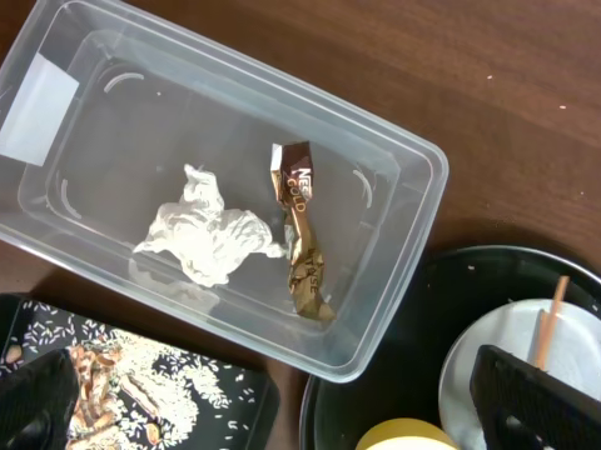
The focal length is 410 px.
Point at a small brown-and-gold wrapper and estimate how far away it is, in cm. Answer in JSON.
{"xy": [292, 161], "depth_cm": 34.6}
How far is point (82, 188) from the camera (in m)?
0.381
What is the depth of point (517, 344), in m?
0.394
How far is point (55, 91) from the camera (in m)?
0.332
